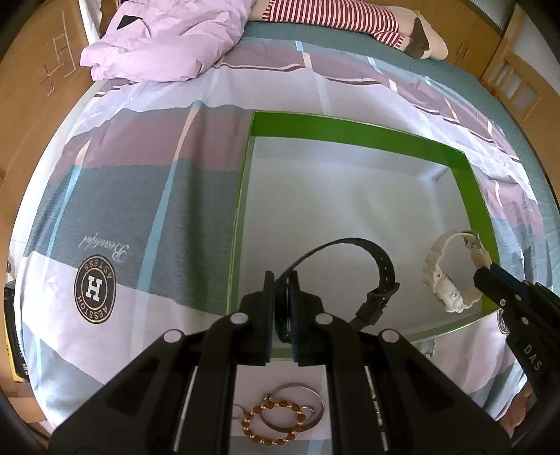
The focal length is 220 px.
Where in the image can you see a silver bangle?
[308,403]

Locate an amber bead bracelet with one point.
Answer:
[273, 424]

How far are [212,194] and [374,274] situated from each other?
0.632 ft

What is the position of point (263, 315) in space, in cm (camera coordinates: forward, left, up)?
(8.2, 0.7, -3.8)

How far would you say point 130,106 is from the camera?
287 mm

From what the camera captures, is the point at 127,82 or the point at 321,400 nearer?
the point at 321,400

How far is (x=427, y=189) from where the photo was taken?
252mm

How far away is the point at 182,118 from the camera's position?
277 mm

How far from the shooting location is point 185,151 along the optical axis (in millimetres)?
238

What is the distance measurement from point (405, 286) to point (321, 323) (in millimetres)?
176

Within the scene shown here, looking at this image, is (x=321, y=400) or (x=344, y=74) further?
(x=344, y=74)

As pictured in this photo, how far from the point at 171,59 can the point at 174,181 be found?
0.265 meters

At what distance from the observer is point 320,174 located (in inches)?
9.65

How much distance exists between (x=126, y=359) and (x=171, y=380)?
0.186m

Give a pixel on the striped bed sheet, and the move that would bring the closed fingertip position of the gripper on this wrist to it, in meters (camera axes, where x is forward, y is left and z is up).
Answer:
[140, 196], offset (0.091, 0.170, 0.067)

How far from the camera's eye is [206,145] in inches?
9.99

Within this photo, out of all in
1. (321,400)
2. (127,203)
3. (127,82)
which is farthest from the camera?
(127,82)

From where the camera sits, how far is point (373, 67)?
1.293ft

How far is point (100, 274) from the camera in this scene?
17.9 cm

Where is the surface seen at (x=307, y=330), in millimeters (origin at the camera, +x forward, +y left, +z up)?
(74, -11, -41)

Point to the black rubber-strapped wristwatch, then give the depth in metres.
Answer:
[383,277], 0.123 metres
